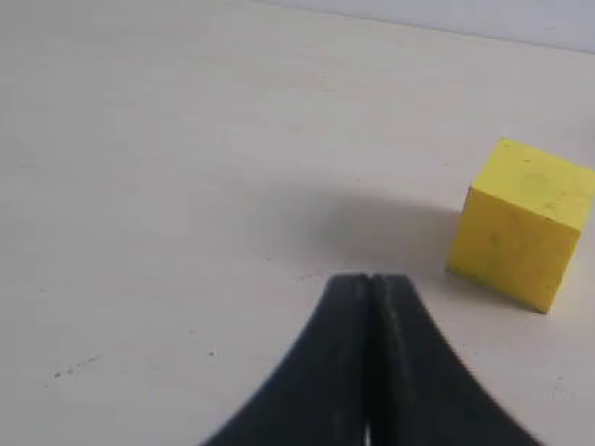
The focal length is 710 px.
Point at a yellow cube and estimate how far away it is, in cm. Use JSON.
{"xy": [530, 198], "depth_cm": 36.8}
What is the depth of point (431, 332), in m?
0.096
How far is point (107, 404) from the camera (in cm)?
30.3
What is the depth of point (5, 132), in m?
0.448
